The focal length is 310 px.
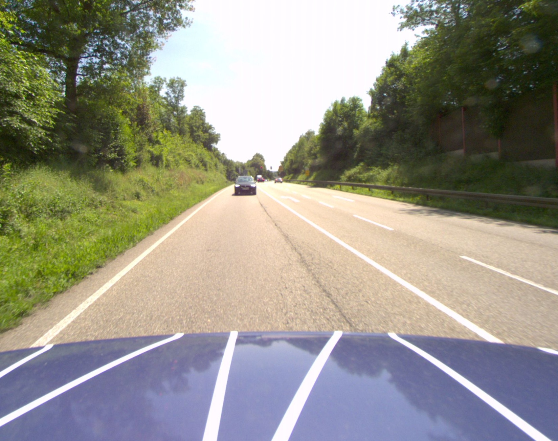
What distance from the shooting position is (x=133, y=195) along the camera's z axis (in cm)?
1379

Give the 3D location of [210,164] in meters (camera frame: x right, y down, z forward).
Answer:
(-13.33, -10.55, 56.60)

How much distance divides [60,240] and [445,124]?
25952mm

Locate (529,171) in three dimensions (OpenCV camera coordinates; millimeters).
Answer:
(10196, -2187, 14354)

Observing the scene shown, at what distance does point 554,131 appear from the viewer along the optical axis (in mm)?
14016

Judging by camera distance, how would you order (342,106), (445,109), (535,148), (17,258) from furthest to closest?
(342,106) → (445,109) → (535,148) → (17,258)

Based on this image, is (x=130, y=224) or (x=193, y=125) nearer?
(x=130, y=224)

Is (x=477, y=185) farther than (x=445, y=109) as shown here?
No

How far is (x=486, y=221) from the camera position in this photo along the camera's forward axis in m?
11.0

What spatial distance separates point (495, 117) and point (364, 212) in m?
9.69

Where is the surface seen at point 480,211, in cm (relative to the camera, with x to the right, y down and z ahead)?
(734, -45, 1282)

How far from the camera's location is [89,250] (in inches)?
240

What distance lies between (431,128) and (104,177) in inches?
1008

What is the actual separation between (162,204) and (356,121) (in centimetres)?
3571

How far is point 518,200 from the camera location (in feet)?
37.9

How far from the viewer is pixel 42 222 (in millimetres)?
6934

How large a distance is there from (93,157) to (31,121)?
23.7 feet

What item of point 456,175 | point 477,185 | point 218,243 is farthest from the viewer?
point 456,175

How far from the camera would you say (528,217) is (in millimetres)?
11022

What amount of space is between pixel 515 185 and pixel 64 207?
685 inches

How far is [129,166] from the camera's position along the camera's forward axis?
1696 cm

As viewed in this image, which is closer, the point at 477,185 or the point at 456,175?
the point at 477,185

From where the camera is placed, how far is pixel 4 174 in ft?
22.9
